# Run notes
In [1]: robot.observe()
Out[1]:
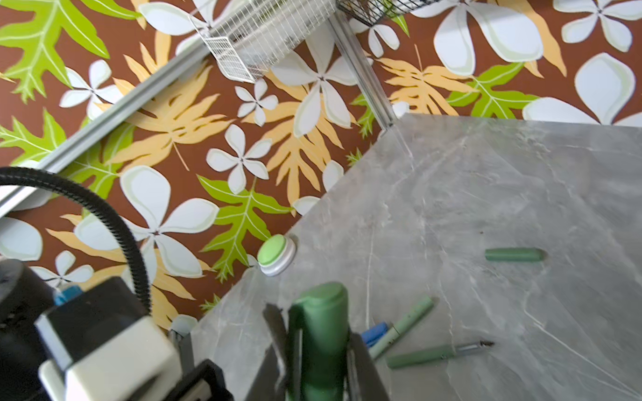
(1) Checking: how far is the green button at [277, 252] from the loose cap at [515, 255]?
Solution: 41.9cm
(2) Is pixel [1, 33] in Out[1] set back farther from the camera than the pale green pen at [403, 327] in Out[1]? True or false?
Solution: true
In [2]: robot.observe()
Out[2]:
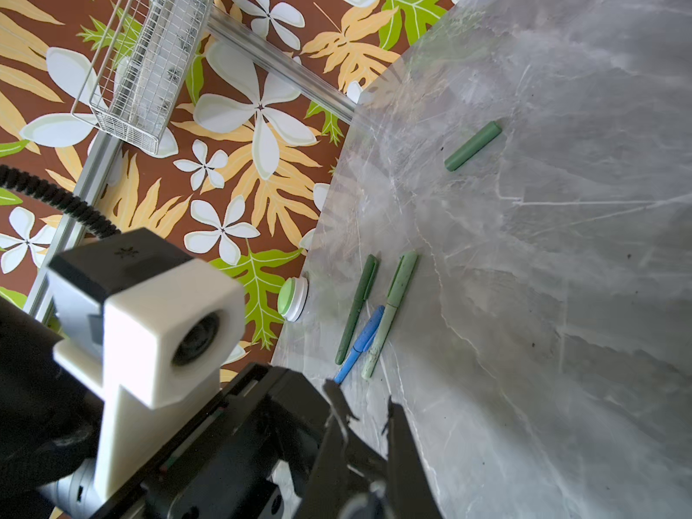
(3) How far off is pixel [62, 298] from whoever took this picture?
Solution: 8.9cm
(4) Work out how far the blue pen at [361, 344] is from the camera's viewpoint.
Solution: 33.4cm
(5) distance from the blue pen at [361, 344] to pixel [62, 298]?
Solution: 27.8cm
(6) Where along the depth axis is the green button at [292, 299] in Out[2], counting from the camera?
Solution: 57.1cm
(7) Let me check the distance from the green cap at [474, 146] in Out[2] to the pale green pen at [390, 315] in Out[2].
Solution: 17.5cm
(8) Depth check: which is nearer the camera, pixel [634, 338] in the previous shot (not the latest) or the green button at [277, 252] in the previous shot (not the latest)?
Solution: pixel [634, 338] in the previous shot (not the latest)
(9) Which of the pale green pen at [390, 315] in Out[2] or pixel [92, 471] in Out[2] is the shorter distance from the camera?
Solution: pixel [92, 471] in Out[2]
